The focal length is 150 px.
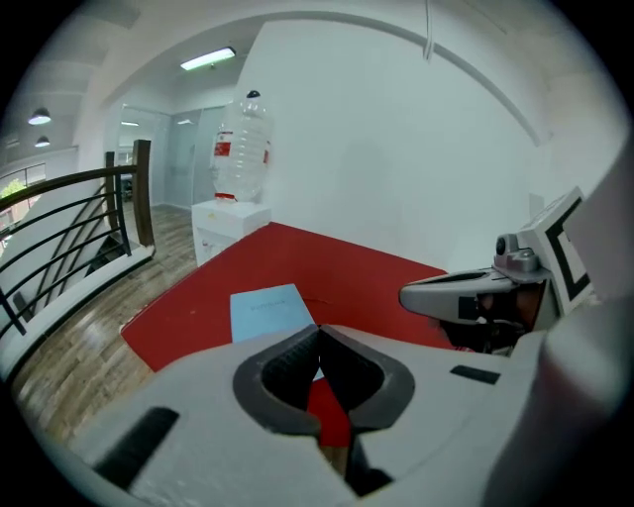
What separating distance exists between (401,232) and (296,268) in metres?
0.652

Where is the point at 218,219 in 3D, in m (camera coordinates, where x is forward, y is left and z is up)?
(0.559, 0.420, 0.140)

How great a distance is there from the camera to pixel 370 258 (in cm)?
70.4

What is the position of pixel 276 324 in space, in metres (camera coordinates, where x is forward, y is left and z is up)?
(0.268, 0.079, -0.140)

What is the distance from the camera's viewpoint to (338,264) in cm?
56.3

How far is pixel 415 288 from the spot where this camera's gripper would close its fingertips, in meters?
0.088

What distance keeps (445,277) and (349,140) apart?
0.771 m

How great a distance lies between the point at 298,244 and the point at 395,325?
47.8 centimetres

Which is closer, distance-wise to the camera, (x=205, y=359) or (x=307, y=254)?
(x=205, y=359)

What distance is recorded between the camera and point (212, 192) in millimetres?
2831

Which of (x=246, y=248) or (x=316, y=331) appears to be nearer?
(x=316, y=331)

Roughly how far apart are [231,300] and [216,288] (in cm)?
6.4

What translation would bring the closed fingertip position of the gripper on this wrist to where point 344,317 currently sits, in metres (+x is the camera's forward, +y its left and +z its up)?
(0.224, -0.055, -0.101)

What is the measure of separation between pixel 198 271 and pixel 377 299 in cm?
51.5

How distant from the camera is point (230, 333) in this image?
227mm

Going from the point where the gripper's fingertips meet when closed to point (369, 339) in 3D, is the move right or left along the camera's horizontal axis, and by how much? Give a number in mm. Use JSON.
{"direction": "right", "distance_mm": 23}

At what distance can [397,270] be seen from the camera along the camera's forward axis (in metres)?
0.652

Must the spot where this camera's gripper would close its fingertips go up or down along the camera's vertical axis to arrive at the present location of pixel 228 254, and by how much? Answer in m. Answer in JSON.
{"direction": "up", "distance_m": 0.044}

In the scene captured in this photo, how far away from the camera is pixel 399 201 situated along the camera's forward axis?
722mm

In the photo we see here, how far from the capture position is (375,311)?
37.5cm

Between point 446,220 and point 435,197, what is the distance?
0.533 feet

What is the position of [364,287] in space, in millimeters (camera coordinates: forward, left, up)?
(465, -150, -115)

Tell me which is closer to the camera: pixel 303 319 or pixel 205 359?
pixel 205 359

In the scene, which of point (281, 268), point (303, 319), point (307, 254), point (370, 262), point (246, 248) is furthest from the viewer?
point (370, 262)

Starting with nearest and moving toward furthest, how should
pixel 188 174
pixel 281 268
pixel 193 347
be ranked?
pixel 193 347 < pixel 281 268 < pixel 188 174

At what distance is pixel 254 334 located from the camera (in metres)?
0.235

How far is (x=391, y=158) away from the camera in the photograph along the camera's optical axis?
0.642 metres
